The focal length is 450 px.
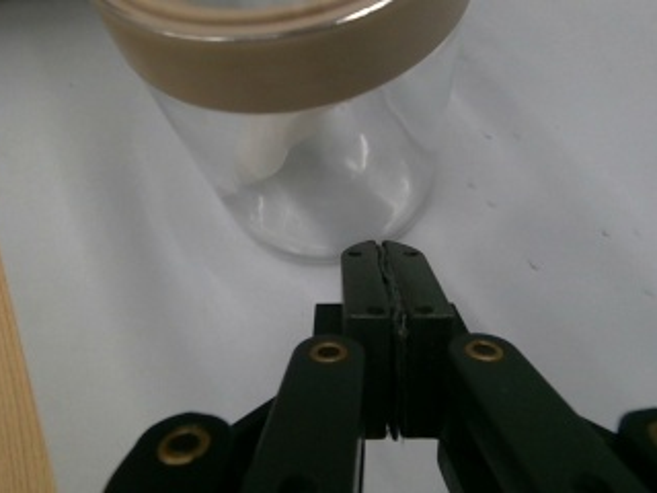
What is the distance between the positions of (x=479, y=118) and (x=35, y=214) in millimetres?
174

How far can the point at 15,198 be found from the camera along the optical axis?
17.6 cm

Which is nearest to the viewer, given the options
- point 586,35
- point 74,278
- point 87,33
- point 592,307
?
point 592,307

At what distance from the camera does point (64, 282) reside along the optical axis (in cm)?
15.9

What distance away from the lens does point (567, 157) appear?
15.9 cm

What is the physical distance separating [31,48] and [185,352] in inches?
6.77

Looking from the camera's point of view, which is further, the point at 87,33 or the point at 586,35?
the point at 87,33

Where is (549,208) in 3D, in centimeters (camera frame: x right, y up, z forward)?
(7.6, 1.3, 15.2)

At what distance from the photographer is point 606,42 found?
0.179 m

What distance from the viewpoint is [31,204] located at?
174 millimetres

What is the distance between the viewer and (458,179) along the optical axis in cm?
16.0

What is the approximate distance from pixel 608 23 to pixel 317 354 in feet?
0.650

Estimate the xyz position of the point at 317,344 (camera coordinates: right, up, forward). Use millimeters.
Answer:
(-2, -16, 72)

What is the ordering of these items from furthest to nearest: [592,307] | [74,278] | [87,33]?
1. [87,33]
2. [74,278]
3. [592,307]

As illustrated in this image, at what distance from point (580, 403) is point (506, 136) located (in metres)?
0.095

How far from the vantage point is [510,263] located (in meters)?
0.145

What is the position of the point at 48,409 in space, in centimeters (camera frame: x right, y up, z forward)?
(-8.8, -5.1, 14.2)

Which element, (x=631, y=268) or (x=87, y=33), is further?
(x=87, y=33)

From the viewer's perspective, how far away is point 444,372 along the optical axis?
0.234 feet

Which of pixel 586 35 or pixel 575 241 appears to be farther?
pixel 586 35

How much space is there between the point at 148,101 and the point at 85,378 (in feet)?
0.372

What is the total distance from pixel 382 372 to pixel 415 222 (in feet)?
0.286

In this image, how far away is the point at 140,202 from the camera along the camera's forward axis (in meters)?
0.170
